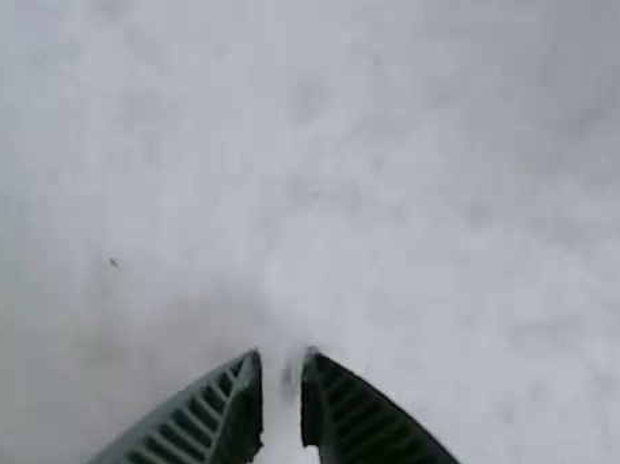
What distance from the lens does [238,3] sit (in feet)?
0.51

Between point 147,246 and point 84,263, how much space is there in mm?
15

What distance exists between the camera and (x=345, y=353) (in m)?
0.14

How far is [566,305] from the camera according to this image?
0.14 m

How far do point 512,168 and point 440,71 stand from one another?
0.096ft

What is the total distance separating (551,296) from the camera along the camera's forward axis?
5.50 inches

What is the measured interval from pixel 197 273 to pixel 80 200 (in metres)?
0.03

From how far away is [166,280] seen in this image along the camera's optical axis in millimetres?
140

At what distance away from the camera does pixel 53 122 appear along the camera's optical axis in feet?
0.49

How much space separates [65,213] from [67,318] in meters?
0.02

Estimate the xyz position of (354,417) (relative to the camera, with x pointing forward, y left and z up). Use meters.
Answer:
(0.107, -0.008, -0.033)

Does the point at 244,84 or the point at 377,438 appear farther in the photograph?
the point at 244,84

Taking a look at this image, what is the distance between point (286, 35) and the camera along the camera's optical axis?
15.4 cm

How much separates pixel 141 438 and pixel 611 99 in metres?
0.13

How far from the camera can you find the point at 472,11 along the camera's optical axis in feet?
0.51

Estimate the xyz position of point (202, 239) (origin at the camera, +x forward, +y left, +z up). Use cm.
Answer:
(14.2, 2.5, -0.2)

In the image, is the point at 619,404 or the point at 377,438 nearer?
the point at 377,438

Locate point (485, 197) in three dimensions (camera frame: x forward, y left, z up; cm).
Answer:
(14.5, -4.1, 0.8)

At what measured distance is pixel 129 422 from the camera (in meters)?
0.13

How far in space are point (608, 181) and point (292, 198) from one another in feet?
0.24

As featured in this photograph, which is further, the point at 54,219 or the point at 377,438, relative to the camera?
the point at 54,219
